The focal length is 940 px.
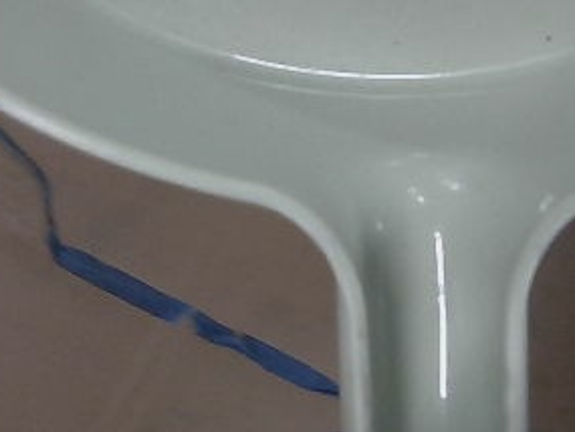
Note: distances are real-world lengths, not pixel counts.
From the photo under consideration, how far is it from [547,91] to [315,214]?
6.1 cm

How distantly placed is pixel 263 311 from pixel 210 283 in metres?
0.026

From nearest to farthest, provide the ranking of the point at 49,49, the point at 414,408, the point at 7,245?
1. the point at 414,408
2. the point at 49,49
3. the point at 7,245

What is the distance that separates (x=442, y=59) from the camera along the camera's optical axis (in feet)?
0.640

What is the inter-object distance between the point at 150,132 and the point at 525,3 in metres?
0.088

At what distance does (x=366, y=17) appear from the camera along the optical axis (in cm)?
19.6

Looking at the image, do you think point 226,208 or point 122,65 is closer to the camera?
point 122,65

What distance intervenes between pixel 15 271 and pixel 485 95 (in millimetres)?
258

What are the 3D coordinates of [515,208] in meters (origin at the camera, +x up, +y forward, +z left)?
(0.001, 0.149, -0.037)

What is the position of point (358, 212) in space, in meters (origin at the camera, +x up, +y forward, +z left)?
(0.000, 0.153, -0.012)

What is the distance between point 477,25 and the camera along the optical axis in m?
0.194

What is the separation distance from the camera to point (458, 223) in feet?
0.493

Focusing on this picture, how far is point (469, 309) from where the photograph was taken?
0.479ft

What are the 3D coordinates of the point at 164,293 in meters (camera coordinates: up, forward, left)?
(-0.032, 0.402, 0.051)

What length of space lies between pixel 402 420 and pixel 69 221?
271 mm

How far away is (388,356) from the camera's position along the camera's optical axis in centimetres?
14.7

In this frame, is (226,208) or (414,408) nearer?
(414,408)

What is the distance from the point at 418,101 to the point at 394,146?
0.082 ft

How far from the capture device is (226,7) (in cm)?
19.7

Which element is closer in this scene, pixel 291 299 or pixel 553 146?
pixel 553 146

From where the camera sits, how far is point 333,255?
147 millimetres

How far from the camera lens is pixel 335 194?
0.505ft

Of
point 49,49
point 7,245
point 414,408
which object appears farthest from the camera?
point 7,245
